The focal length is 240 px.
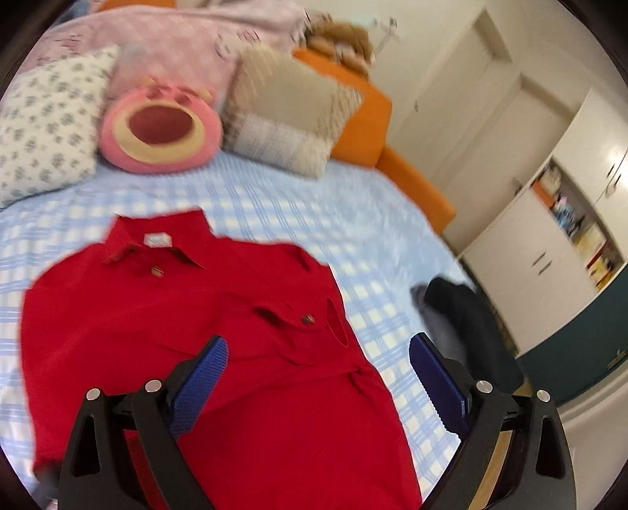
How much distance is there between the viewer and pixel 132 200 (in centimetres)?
38.6

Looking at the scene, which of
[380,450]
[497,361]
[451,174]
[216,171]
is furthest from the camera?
[451,174]

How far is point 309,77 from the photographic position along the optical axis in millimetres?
547

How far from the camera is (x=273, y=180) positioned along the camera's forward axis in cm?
68.9

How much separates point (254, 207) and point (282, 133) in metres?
0.269

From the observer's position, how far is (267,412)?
10.41 inches

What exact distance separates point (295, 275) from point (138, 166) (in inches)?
18.71

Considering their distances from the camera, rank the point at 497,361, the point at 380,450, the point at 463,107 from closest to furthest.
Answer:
the point at 380,450 → the point at 497,361 → the point at 463,107

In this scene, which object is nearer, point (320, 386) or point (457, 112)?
point (320, 386)

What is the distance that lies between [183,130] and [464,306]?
774 mm

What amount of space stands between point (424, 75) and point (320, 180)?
1202mm

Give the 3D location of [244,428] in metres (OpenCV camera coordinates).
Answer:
(-0.087, 0.193, 0.238)

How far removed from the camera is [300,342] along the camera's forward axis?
13.52 inches

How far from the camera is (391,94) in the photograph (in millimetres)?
1144

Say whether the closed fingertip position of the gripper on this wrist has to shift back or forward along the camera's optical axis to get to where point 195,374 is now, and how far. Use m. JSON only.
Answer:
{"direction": "back", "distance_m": 0.050}

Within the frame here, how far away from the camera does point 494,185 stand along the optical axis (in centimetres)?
175.6

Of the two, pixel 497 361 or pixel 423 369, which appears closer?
pixel 423 369

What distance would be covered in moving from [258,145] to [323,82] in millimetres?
287

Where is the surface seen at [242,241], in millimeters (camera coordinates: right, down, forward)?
(-140, -56, 442)

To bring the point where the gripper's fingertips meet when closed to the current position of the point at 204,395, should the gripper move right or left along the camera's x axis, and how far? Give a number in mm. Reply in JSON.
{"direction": "left", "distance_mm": 48}

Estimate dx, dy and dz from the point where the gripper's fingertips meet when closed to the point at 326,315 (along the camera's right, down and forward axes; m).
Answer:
(0.016, 0.037, 0.253)

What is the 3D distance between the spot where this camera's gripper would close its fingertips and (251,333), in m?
0.207

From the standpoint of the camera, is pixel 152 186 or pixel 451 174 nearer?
pixel 152 186

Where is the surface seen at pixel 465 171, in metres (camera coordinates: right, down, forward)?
(1.534, -1.023, 1.989)

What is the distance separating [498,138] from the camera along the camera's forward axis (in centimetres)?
159.3

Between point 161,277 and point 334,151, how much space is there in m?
0.857

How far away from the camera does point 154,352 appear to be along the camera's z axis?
9.21 inches
